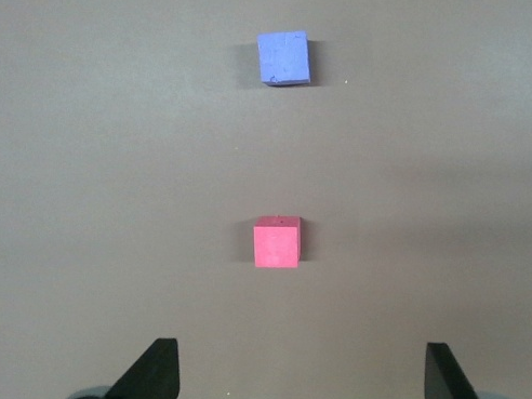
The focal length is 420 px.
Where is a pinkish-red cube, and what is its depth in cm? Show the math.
Pixel: (276, 233)
Edges: (254, 242), (300, 242)
Apparent span = 300 − 254 = 46 px
Real span ≈ 6.3 cm
Distance from the camera = focal length × real span ÷ apparent span = 420 × 6.3 ÷ 46 = 57.5 cm
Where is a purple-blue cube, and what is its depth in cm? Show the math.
Pixel: (283, 51)
Edges: (282, 33), (285, 85)
Apparent span = √((285 − 282)² + (85 − 33)²) = 52 px
Real span ≈ 6.3 cm
Distance from the camera = focal length × real span ÷ apparent span = 420 × 6.3 ÷ 52 = 50.9 cm
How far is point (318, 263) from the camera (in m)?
0.645
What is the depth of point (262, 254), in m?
0.582
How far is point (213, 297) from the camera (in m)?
0.656
